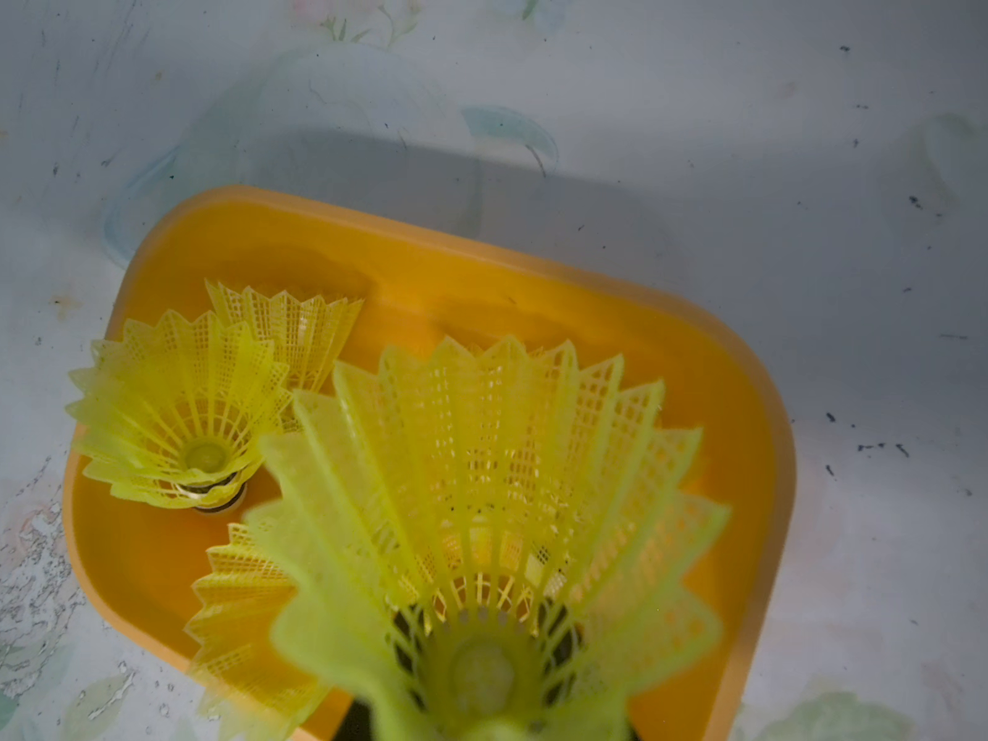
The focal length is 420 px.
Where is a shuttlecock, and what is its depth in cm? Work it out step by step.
Pixel: (184, 392)
Edge pixels: (176, 508), (179, 315)
Span in the image = sqrt((179 - 176)^2 + (508 - 315)^2) = 193 px
Real span ≈ 7.2 cm
Distance from the camera = focal length * real span / span in the image = 420 * 7.2 / 193 = 15.7 cm
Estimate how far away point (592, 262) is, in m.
0.199
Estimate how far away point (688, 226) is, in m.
0.191
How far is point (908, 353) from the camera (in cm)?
16.8
